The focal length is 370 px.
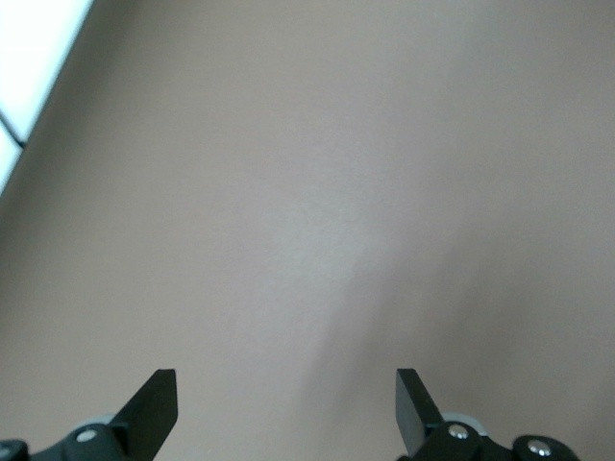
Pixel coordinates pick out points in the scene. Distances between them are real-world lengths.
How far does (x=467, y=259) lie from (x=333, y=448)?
21.1cm

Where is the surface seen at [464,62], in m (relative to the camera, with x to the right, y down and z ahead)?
(0.145, -0.162, 0.348)

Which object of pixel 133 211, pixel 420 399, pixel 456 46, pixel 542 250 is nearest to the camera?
pixel 420 399

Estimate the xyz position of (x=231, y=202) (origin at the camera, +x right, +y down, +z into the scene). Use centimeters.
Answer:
(-7.9, -3.2, 37.2)

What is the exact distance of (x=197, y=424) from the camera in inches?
14.20

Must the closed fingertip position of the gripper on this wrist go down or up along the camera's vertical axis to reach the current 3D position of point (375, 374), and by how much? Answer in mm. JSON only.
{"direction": "down", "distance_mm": 65}

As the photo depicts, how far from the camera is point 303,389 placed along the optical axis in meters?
0.348

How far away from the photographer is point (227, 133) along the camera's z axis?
378mm

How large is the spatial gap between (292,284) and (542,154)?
25.7 centimetres

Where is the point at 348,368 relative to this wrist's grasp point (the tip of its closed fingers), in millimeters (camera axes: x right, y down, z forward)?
(45, 61, 179)

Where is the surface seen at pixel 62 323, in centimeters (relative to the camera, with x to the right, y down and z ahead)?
(-26.2, 9.4, 39.0)

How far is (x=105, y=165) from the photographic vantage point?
0.396 m

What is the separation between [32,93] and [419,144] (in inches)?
16.61

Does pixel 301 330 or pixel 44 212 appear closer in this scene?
pixel 301 330

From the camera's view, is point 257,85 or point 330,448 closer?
point 330,448

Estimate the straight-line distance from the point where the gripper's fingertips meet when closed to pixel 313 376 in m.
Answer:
0.197

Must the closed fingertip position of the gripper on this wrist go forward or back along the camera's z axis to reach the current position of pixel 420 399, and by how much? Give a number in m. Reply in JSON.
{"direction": "back", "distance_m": 0.041}

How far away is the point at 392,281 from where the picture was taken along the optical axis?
34.3cm

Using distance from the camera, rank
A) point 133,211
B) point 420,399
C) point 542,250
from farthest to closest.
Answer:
1. point 133,211
2. point 542,250
3. point 420,399

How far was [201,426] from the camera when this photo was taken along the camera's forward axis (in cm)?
36.0

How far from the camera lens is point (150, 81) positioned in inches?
15.58

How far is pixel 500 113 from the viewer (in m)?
0.340

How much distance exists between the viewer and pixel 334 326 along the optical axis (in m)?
0.348

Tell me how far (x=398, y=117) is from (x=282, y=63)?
0.130 m

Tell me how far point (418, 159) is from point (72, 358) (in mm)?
404

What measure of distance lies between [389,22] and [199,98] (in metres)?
0.205

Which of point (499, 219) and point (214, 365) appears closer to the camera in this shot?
point (499, 219)
